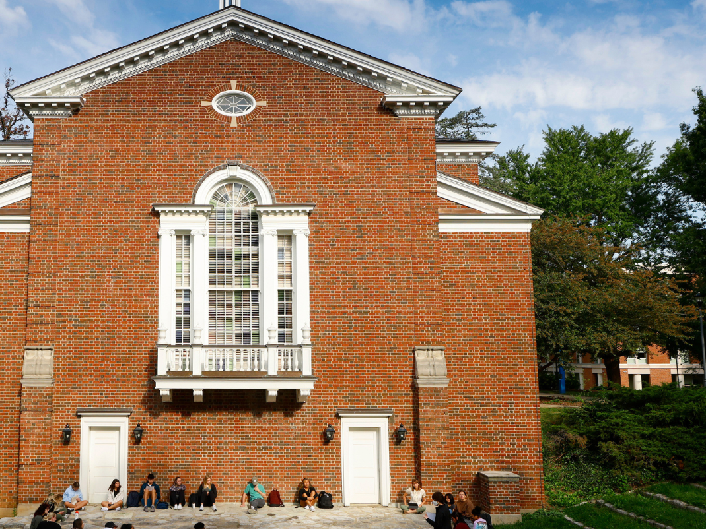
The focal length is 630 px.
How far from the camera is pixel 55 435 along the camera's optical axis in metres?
15.8

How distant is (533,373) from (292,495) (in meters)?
7.36

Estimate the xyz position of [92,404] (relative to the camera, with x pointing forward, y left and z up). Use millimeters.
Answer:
(16086, 6996, -3768)

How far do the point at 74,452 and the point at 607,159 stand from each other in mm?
42740

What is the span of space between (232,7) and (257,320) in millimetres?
8887

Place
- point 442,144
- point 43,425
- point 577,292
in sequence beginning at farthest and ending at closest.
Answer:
point 577,292 → point 442,144 → point 43,425

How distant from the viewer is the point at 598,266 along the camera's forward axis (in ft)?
120

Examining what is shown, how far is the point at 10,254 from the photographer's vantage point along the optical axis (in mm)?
16632

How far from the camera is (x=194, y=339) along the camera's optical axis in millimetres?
16328

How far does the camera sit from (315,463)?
17.0m

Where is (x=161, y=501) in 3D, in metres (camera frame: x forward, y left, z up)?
(15.49, 4.89, -6.08)

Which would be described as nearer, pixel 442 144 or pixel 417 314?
pixel 417 314

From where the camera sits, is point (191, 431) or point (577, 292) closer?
point (191, 431)

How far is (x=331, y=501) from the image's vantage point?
1668cm

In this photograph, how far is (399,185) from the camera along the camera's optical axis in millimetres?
18408

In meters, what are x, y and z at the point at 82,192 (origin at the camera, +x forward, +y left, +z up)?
(16.88, 7.61, 2.05)

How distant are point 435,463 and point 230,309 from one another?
6.84 metres

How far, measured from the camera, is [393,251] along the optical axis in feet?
59.3

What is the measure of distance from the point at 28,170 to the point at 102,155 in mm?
6479

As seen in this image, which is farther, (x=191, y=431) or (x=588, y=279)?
(x=588, y=279)

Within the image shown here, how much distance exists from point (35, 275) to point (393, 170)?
10.5 meters

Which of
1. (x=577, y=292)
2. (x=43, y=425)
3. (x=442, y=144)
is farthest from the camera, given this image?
(x=577, y=292)

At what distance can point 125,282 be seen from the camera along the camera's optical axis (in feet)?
54.8
